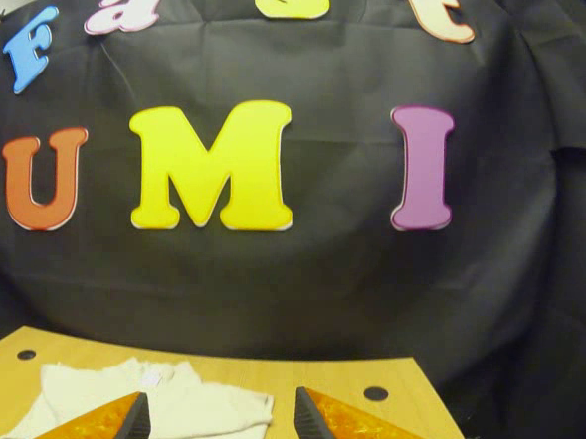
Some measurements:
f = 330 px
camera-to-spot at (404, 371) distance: 0.64 m.
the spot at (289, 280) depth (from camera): 0.68 m.
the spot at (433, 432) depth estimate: 0.42 m.
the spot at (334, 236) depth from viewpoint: 0.68 m.
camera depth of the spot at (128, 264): 0.66 m.
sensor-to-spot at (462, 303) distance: 0.71 m.
